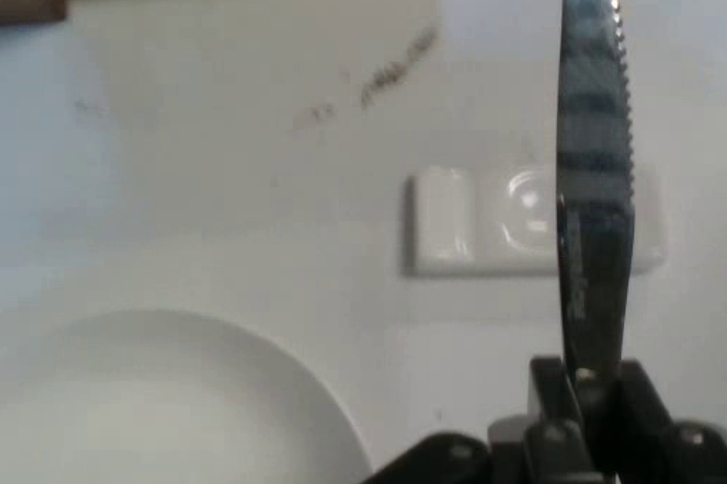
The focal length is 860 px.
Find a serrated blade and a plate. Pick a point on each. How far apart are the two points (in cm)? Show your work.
Serrated blade: at (593, 102), depth ≈ 16.7 cm
Plate: at (152, 446), depth ≈ 34.0 cm
Offset across the image ≈ 17.4 cm
Depth offset = 34.0 - 16.7 = 17.3 cm
Total distance = √(offset across the image² + depth offset²) = √(17.4² + 17.3²) = 24.5 cm
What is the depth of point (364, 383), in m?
0.354
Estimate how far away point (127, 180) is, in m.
0.357
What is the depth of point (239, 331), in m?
0.328
